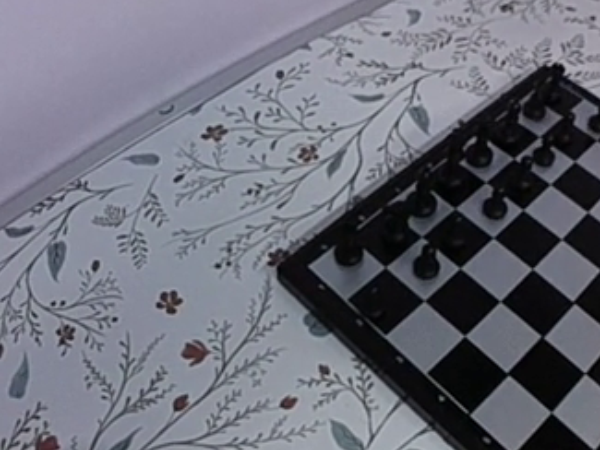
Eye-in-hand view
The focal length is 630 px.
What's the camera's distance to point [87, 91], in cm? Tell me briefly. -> Depth: 46.1 cm.
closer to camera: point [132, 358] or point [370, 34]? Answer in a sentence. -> Point [132, 358] sits closer.
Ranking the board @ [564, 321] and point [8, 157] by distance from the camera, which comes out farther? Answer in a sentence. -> I think point [8, 157].
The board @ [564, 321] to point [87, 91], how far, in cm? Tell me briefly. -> roughly 37.3 cm
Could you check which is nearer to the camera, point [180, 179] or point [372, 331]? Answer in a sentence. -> Point [372, 331] is the nearer one.
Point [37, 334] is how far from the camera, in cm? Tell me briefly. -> Close to 37.6 cm.
